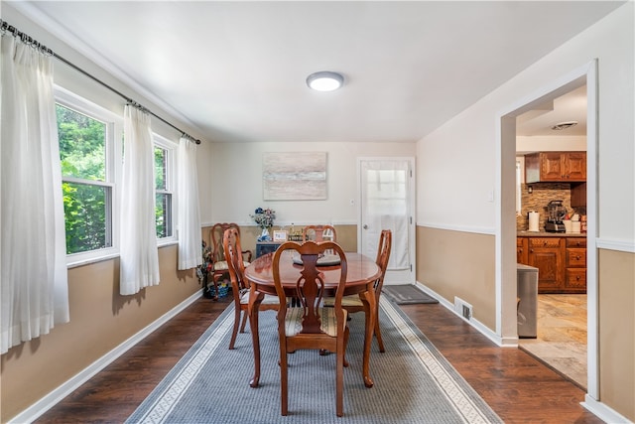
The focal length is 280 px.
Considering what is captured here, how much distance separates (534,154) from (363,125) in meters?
2.89

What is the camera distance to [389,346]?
2.42 metres

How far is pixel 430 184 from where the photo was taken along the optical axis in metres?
4.08

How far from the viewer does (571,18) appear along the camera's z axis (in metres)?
1.60

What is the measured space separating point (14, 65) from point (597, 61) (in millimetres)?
3225

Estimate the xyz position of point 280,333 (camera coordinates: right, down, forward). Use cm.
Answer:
(-22, 71, 163)

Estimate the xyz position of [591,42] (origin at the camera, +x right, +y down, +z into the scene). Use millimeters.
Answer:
(1648, -1019, 1679)

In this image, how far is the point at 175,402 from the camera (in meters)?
1.72

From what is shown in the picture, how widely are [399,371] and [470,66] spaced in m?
2.35

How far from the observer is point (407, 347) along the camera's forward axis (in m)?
2.40

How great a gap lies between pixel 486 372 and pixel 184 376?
7.14 ft

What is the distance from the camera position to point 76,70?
189 centimetres

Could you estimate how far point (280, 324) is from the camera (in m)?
1.62

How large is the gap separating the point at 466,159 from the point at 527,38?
142 centimetres

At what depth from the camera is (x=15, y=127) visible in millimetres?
1433

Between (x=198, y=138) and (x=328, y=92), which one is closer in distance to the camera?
(x=328, y=92)

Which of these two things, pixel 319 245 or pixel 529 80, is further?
pixel 529 80

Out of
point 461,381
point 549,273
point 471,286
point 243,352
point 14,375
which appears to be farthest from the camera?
point 549,273

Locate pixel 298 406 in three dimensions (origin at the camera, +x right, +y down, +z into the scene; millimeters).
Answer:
(-116, 1170, 1682)

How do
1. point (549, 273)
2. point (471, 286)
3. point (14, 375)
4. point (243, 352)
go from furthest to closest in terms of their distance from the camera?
point (549, 273) → point (471, 286) → point (243, 352) → point (14, 375)

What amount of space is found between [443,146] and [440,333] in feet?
7.54

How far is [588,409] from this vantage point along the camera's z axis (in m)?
1.66
